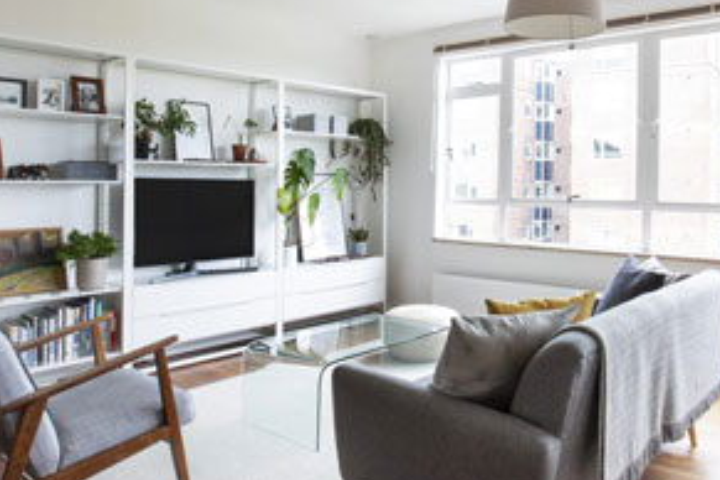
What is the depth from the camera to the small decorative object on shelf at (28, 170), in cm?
372.4
